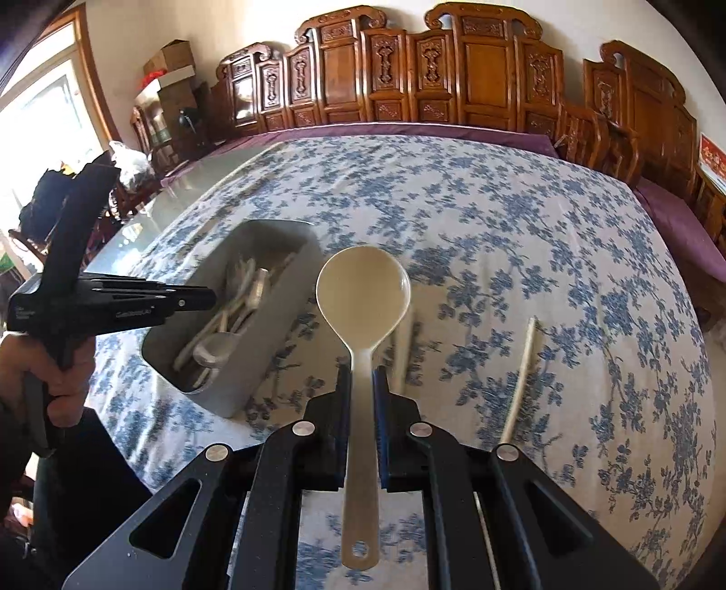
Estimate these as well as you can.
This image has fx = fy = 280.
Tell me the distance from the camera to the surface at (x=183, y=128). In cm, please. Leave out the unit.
133.3
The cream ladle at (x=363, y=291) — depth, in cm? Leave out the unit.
16.1
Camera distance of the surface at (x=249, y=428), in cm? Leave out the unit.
20.8
